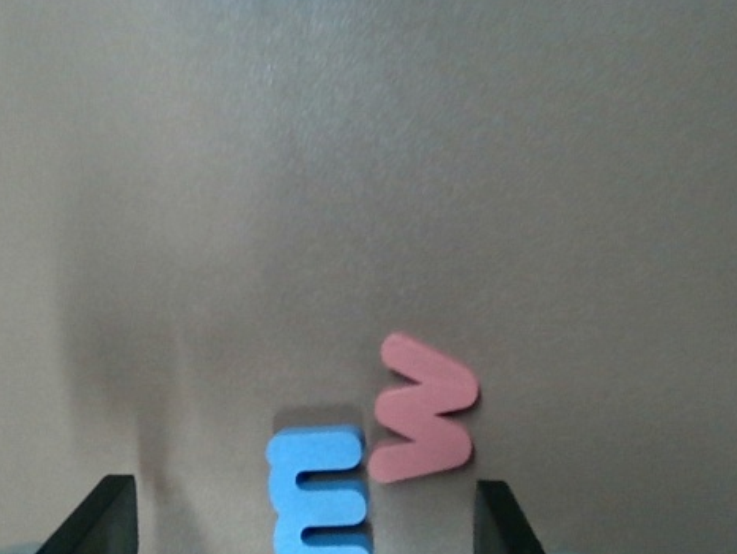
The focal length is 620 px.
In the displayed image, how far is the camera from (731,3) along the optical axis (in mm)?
148

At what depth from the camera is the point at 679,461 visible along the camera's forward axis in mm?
149

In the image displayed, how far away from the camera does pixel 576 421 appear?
15.1 cm

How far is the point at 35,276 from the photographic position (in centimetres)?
16.4

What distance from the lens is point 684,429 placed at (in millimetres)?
149

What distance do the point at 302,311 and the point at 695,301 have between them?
0.095 metres

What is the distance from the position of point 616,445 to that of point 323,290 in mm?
81

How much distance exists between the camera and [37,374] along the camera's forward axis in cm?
16.4

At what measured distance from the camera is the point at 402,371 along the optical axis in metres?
0.149

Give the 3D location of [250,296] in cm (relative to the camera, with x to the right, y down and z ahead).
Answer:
(-3.1, 0.5, 15.9)

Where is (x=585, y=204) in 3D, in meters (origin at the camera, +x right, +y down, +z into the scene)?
(0.053, -0.017, 0.151)

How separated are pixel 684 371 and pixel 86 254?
0.155 m

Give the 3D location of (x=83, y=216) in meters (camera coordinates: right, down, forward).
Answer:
(-0.078, -0.017, 0.163)

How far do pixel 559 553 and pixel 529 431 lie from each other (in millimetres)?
31

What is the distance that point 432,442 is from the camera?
14.8cm

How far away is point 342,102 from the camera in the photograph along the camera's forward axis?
15.6cm

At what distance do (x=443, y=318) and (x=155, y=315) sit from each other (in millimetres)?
76

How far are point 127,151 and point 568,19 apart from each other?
0.386 ft
